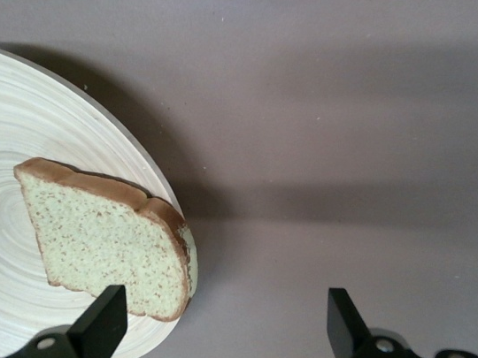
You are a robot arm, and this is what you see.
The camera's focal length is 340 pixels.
1. Would a small pan to the right move the plate at [20, 133] closer to the edge of the picture?
yes
2. To put the plate at [20, 133] at the image centre by turning the camera, should the camera turn left or right?
left
